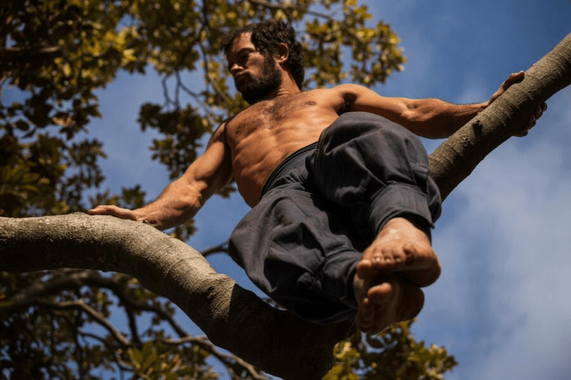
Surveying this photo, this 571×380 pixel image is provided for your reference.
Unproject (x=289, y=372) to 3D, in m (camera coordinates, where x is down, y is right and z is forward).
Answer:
(0.62, 0.01, 2.39)

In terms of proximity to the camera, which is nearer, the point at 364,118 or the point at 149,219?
the point at 364,118

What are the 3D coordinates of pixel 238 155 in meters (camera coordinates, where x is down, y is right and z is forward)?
(-0.19, -0.25, 3.78)

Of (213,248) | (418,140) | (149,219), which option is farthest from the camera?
(213,248)

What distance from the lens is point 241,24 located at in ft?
28.9

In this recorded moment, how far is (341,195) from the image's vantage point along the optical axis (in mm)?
2430

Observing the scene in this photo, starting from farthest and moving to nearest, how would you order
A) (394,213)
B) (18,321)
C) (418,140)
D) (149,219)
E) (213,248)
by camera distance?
(213,248), (18,321), (149,219), (418,140), (394,213)

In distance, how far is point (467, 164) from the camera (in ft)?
8.81

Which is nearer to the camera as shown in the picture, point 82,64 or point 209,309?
point 209,309

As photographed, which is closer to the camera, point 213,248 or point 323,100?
point 323,100

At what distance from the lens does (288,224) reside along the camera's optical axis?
2.46 meters

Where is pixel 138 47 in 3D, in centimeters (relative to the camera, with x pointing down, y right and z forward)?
(-171, -177, 842)

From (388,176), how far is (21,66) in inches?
201

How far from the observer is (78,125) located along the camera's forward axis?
22.2ft

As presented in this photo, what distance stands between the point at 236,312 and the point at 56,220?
1.03 meters

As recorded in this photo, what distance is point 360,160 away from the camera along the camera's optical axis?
7.89 feet

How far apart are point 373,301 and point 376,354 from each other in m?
4.18

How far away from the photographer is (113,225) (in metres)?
3.02

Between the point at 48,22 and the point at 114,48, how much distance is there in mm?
659

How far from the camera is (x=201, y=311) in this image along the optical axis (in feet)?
8.41

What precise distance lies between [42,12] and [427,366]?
4661mm

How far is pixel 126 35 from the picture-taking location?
742 centimetres
